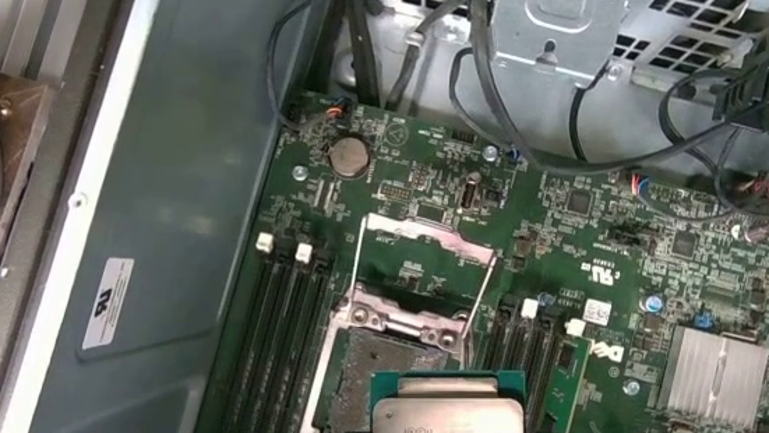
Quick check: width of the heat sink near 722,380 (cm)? About 4.7cm.
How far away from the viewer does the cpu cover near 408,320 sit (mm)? About 279mm.
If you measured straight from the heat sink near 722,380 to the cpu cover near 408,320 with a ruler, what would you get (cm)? About 15.9cm.
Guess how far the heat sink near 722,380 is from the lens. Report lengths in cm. About 27.3cm.
